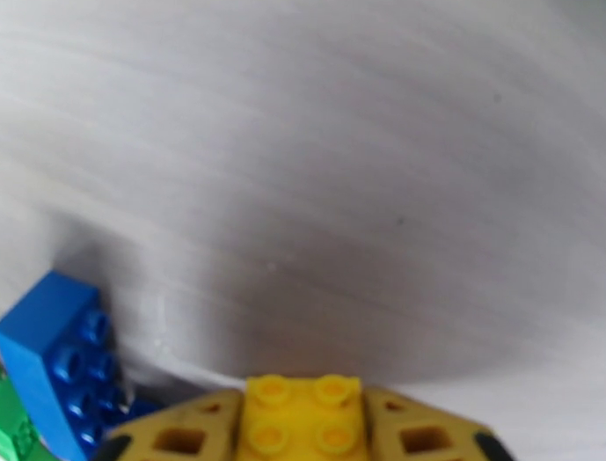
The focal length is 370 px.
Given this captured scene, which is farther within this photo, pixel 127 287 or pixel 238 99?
pixel 127 287

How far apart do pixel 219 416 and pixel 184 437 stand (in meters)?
0.010

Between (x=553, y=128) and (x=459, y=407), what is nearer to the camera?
(x=553, y=128)

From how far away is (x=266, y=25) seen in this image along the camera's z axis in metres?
0.063

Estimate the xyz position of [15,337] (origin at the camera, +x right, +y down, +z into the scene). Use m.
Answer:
(-0.070, 0.027, 0.064)

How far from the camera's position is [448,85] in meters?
0.066

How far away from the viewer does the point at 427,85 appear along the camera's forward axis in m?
0.066

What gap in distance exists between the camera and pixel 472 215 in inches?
3.01

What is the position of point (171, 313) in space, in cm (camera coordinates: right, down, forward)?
(-3.5, 2.2, 9.2)

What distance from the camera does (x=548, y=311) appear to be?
0.284ft

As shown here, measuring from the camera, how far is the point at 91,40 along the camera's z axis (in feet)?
0.210

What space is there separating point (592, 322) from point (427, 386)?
0.061 meters

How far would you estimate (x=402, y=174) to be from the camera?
0.074 meters

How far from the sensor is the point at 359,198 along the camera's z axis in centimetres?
7.6

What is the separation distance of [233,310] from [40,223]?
6.1cm

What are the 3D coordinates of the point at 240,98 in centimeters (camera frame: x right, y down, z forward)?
(-1.2, -2.6, 6.9)

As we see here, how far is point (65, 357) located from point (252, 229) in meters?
0.057

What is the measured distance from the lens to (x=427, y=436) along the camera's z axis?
0.236ft

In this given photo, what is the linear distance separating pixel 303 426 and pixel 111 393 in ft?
0.215

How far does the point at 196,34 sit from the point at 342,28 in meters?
0.029

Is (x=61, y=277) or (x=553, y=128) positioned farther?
(x=61, y=277)
